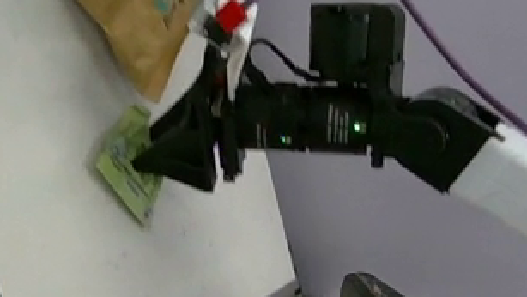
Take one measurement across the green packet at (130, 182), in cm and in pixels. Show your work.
True span: about 9.3 cm
Endpoints: (118, 122), (139, 223)
Apparent span = sqrt((139 - 118)^2 + (223 - 122)^2) = 103 px
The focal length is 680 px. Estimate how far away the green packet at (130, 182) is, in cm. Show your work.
Distance from the camera = focal length * true span / apparent span = 680 * 9.3 / 103 = 61.4 cm
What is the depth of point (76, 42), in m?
0.589
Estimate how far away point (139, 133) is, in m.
0.623
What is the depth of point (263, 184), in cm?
84.9
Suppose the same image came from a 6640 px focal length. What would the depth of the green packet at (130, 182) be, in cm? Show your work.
Distance from the camera = focal length * true span / apparent span = 6640 * 9.3 / 103 = 599.5 cm
